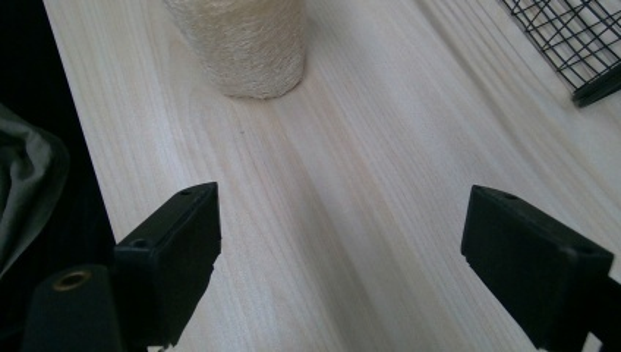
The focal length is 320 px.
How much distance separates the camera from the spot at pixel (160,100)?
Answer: around 18.5cm
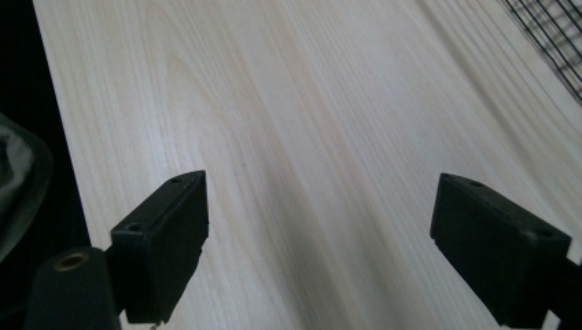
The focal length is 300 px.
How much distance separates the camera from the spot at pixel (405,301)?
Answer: around 12.9cm
